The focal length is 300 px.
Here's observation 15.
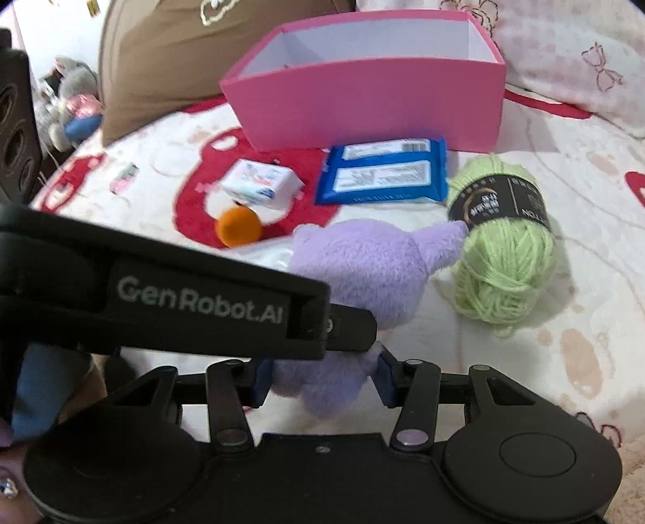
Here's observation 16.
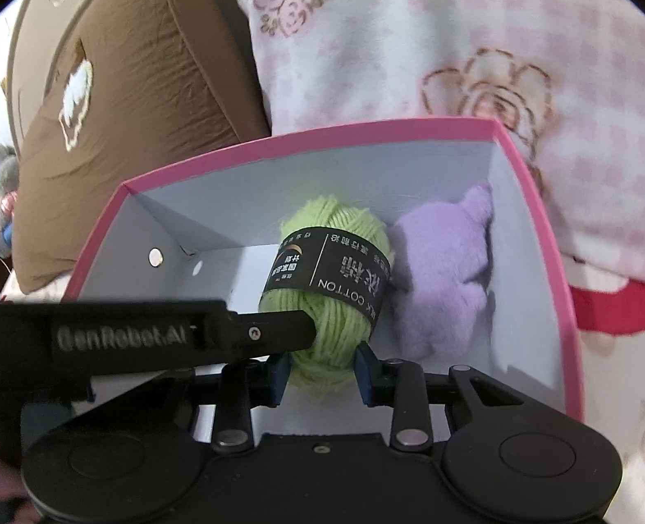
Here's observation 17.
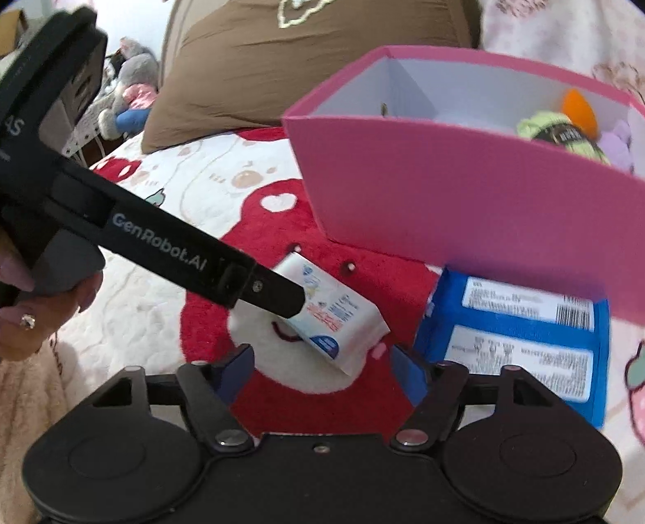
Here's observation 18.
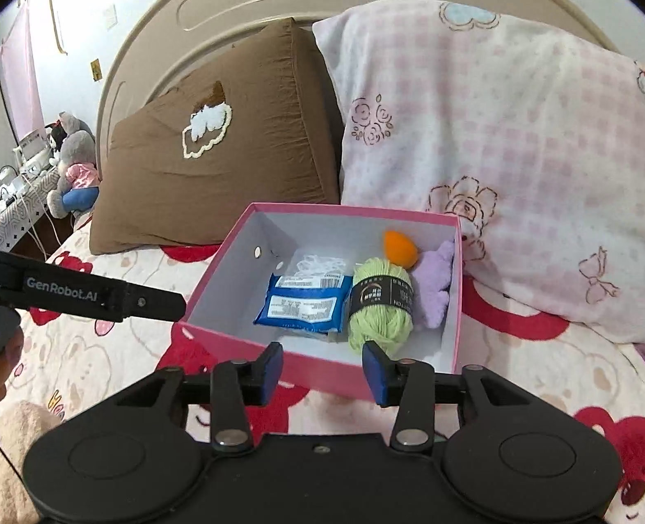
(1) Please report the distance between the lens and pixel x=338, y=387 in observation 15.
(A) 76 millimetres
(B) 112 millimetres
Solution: (B)
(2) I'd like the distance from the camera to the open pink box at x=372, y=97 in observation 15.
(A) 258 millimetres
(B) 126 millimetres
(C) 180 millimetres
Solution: (A)
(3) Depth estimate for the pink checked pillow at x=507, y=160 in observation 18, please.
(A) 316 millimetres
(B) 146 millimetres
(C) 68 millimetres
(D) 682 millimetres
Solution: (A)
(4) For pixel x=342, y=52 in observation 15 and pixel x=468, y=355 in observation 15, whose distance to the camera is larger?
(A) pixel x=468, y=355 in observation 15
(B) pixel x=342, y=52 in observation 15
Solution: (B)
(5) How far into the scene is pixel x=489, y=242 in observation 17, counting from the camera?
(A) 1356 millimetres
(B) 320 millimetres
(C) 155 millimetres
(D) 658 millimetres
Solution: (C)
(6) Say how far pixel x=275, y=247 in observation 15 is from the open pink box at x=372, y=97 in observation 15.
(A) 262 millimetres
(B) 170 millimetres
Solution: (B)
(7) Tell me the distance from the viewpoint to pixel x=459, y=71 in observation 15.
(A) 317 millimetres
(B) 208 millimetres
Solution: (B)
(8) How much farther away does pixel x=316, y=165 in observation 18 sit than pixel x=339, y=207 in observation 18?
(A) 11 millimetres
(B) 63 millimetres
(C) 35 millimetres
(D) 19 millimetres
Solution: (B)
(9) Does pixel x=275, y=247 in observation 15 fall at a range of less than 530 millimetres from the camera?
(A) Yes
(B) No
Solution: (A)
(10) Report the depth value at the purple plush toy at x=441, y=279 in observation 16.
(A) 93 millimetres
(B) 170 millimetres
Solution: (B)
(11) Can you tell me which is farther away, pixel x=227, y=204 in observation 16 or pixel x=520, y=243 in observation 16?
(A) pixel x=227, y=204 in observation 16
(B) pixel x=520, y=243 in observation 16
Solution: (A)
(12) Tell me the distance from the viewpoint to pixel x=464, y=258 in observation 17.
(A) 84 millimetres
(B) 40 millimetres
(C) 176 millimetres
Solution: (C)
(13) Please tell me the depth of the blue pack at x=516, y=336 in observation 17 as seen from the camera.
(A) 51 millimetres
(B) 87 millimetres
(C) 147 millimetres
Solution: (C)
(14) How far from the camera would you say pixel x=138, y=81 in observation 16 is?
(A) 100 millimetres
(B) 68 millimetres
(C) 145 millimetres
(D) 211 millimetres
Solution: (D)
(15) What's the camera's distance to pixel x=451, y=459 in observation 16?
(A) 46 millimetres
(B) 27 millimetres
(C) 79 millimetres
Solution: (A)
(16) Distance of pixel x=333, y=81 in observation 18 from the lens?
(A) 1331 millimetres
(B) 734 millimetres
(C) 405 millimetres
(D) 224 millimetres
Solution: (C)
